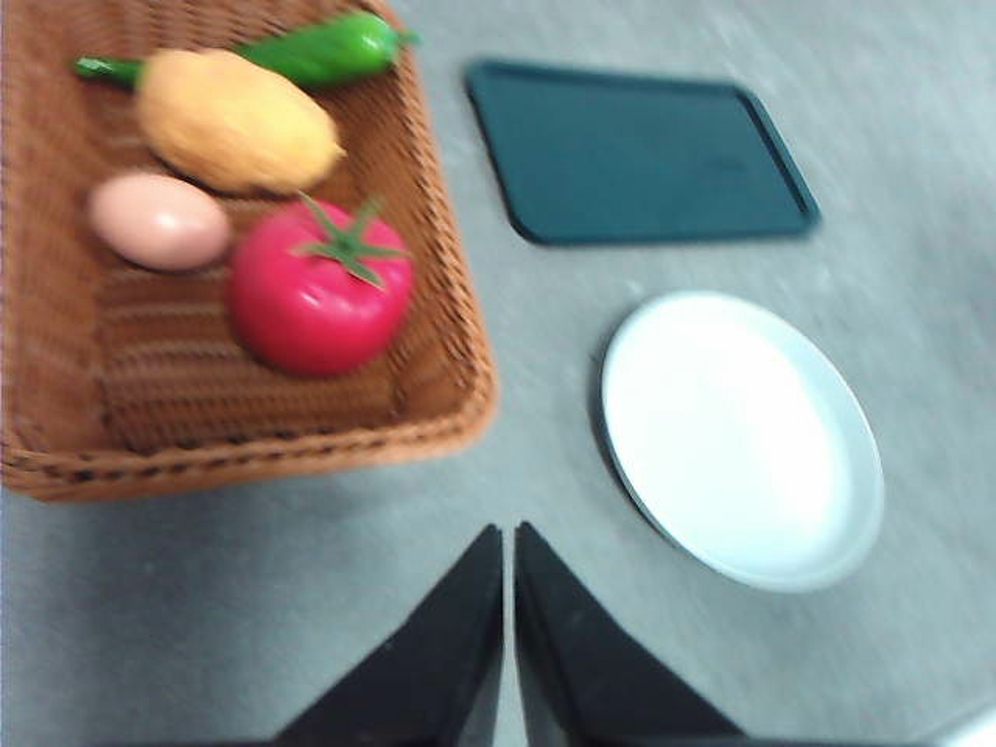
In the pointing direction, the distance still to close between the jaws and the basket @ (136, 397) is 18.9 cm.
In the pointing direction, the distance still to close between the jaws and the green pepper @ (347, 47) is 31.2 cm.
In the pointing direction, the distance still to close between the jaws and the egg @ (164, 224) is 22.0 cm.
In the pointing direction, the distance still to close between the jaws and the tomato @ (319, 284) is 18.4 cm.
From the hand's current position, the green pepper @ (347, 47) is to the left.
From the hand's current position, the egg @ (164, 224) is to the left.
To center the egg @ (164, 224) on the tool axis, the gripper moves 15.7 cm left and 2.2 cm up.
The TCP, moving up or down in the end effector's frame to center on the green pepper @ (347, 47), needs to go 10.2 cm up.
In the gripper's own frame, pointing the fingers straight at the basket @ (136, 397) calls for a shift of 16.8 cm left and 5.0 cm down.
